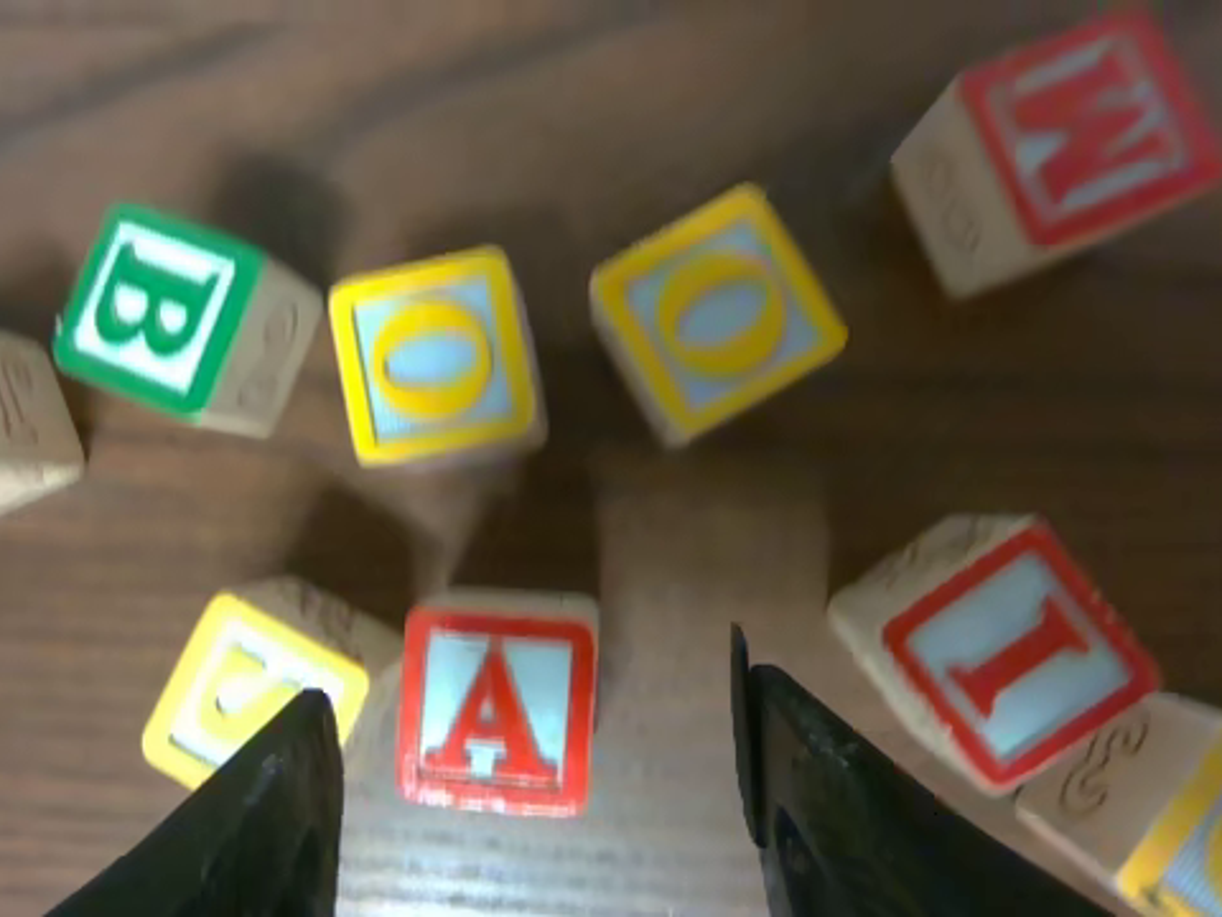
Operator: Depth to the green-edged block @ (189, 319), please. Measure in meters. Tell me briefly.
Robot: Estimated at 0.136 m.
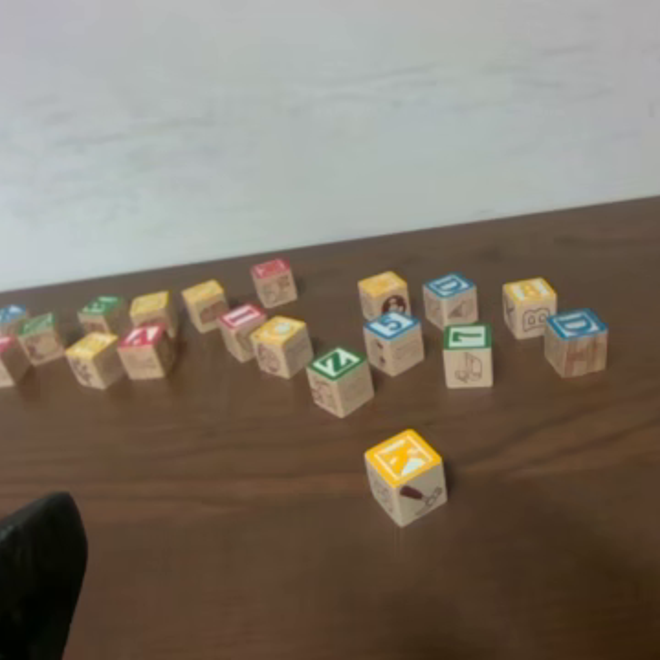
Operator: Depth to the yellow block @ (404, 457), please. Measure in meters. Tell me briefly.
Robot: Estimated at 0.302 m.
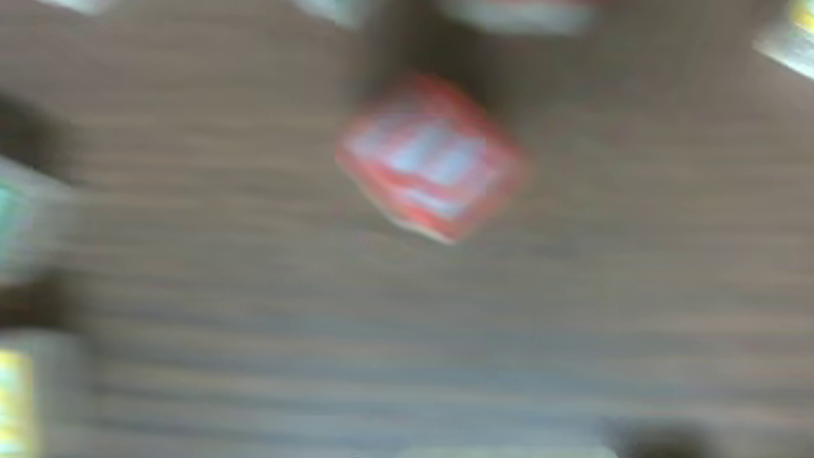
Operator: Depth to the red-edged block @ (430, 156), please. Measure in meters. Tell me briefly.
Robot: Estimated at 0.191 m.
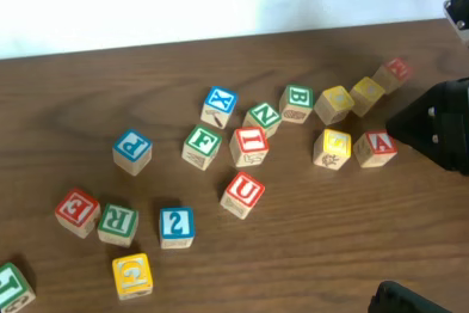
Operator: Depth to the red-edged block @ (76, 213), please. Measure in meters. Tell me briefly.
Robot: Estimated at 0.350 m.
